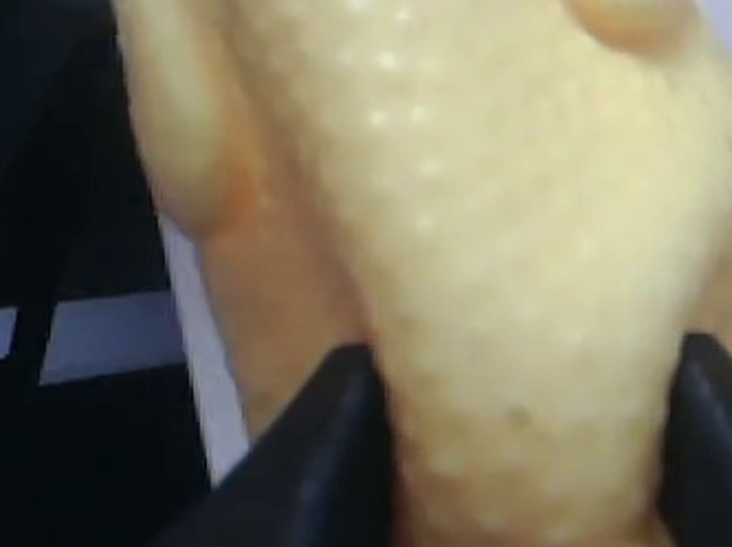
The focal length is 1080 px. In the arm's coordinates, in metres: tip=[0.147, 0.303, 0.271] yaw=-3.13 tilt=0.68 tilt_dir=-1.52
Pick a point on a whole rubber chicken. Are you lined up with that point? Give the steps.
Whole rubber chicken: at (451, 130)
Spot straight below the gripper: (527, 435)
Offset right in the picture ≈ -0.008 m
Offset up in the picture ≈ 0.028 m
Picture right, in the arm's axes = (cos(yaw), sin(yaw)) = (cos(-3.13), sin(-3.13)) = (-1.000, -0.012)
Picture up, in the arm's axes = (-sin(yaw), cos(yaw)) = (0.012, -1.000)
Move = offset right × picture right + offset up × picture up = -0.008 × (-1.000, -0.012) + 0.028 × (0.012, -1.000) = (0.008, -0.028) m
New position = tip + move = (0.147, 0.303) + (0.008, -0.028) = (0.155, 0.275) m
Length of the move = √(0.008² + (-0.028)²) = 0.029 m
Lined up (within 0.02 m)? 0.029 ≥ 0.02, so no
